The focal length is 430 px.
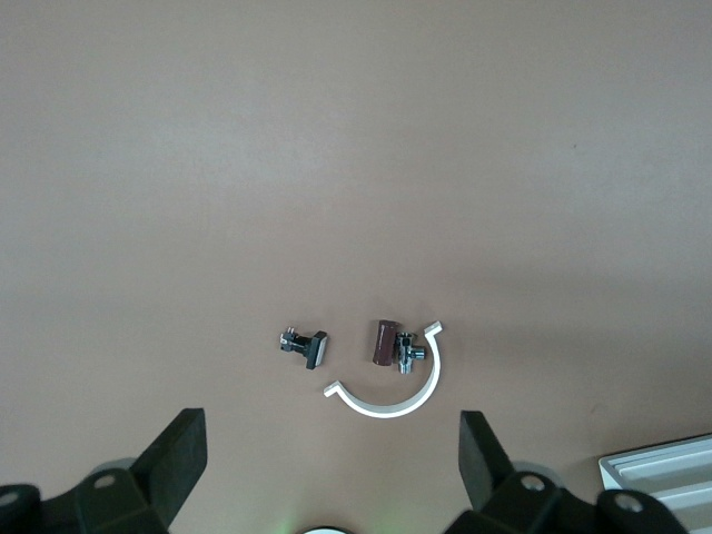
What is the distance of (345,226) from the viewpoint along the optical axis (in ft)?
2.01

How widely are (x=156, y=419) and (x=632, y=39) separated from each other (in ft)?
2.85

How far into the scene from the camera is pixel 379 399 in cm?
65.2

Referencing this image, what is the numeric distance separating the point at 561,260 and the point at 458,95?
0.27 meters

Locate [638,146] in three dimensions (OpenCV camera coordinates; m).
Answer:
(0.375, -0.169, 0.575)

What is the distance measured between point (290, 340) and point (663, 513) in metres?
0.56

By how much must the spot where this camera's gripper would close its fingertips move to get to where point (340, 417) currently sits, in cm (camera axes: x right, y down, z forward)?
(-1.8, 16.1, 49.6)

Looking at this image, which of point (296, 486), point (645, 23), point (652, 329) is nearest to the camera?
point (645, 23)

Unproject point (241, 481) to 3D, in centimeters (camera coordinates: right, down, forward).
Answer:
(-18.8, 33.5, 68.6)

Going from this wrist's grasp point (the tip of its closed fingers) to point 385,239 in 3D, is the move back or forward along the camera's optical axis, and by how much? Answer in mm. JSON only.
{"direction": "forward", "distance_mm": 449}

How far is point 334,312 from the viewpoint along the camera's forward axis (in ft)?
2.08

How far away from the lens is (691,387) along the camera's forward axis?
626mm

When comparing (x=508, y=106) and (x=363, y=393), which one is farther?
(x=363, y=393)

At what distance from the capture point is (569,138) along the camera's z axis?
1.896 feet

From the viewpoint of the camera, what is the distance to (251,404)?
664mm

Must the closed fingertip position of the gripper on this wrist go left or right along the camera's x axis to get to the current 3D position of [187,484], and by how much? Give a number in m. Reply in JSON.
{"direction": "left", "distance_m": 0.043}

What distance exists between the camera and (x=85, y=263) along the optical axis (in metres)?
0.64

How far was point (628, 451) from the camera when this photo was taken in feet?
2.12

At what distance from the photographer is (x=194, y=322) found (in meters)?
0.65

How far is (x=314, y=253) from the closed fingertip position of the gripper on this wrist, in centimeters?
46.9

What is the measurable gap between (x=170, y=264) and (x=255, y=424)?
277 mm

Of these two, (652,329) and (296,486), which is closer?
(652,329)

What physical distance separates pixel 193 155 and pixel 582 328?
61.0cm

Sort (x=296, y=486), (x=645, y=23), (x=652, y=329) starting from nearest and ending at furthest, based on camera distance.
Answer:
1. (x=645, y=23)
2. (x=652, y=329)
3. (x=296, y=486)

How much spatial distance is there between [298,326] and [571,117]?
477 millimetres

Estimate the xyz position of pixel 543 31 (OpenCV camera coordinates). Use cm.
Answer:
(24.0, -31.4, 55.8)

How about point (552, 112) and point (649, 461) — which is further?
point (649, 461)
